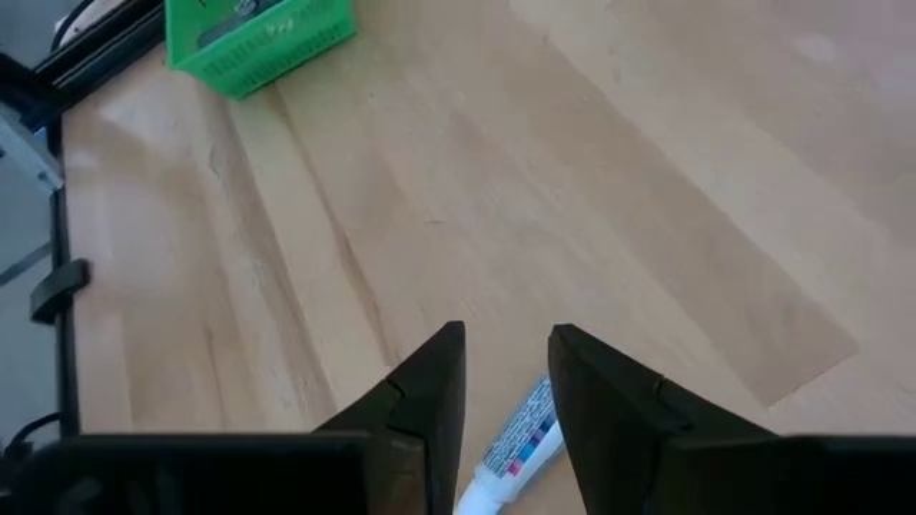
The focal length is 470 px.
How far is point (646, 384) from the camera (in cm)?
7.3
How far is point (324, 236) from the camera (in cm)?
31.8
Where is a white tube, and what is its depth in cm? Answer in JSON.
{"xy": [525, 444], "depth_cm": 21.1}
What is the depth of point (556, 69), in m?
0.309
